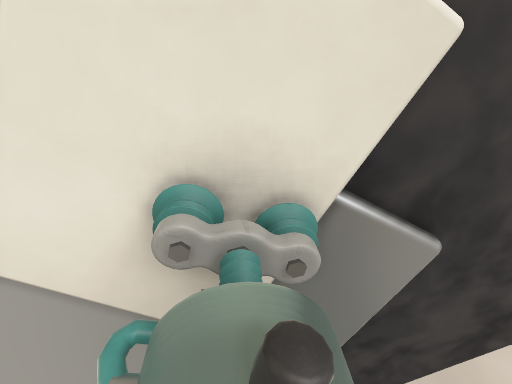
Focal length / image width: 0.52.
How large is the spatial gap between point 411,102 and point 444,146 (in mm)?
38

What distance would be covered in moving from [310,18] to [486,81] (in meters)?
0.115

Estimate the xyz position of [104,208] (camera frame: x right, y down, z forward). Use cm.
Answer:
(-7.5, 0.8, 13.6)

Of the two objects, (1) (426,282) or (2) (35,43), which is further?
(1) (426,282)

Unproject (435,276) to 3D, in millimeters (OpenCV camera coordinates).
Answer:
(144, 68, 220)

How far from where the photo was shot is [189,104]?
11.6cm

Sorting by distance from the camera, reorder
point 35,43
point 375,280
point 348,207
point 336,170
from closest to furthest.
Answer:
point 35,43 → point 336,170 → point 348,207 → point 375,280

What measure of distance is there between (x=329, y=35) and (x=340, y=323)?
196mm

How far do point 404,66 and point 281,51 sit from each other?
53 millimetres

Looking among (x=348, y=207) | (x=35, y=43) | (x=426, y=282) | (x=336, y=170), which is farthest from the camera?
(x=426, y=282)

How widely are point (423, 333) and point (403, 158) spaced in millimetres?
188

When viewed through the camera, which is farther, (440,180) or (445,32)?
(440,180)

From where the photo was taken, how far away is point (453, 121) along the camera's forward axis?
6.25 inches

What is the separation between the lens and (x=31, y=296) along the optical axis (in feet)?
0.570

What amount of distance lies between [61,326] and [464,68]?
29.5cm

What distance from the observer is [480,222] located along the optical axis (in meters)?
0.196

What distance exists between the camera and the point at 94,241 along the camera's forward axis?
144 mm

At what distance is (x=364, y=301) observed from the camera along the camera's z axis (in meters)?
0.200

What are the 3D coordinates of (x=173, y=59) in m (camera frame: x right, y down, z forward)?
(-0.032, -0.052, 0.107)

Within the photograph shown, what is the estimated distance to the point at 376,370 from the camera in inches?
10.99

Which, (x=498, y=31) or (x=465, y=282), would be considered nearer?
(x=498, y=31)

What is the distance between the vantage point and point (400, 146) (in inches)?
6.44

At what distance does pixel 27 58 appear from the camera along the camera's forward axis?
103 mm
